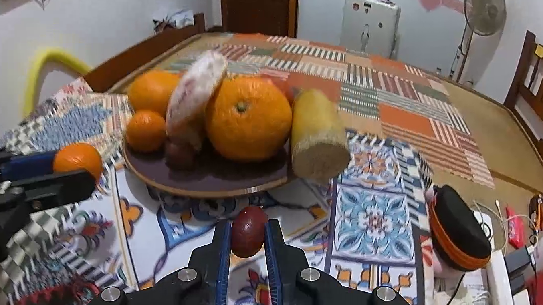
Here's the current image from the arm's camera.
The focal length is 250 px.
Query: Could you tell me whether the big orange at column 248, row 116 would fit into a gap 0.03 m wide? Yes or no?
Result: No.
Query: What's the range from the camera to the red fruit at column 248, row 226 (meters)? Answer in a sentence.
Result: The red fruit at column 248, row 226 has a depth from the camera of 0.115 m.
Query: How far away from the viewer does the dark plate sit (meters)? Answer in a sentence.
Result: The camera is separated from the dark plate by 0.187 m.
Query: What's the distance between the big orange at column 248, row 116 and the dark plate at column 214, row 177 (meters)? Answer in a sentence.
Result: The segment joining the big orange at column 248, row 116 and the dark plate at column 214, row 177 has a length of 0.054 m.
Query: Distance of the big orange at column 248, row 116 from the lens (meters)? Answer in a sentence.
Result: The distance between the lens and the big orange at column 248, row 116 is 0.165 m.
